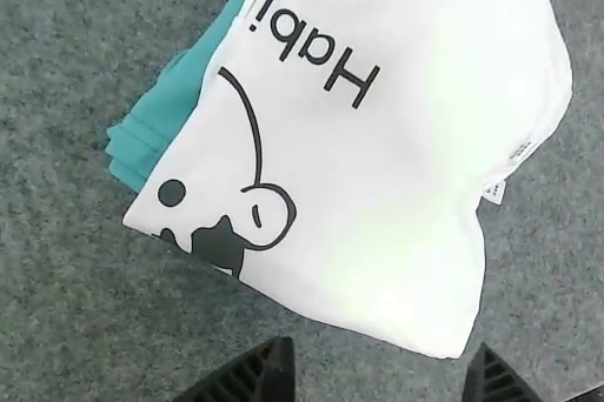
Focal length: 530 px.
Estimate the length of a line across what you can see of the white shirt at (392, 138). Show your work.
Actual size ≈ 17.4 cm
Edges: (186, 50), (505, 186)
Apparent size = √((505 − 186)² + (186 − 50)²) = 347 px
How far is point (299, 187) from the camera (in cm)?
21.2
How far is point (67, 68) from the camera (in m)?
0.243
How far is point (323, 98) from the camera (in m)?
0.214
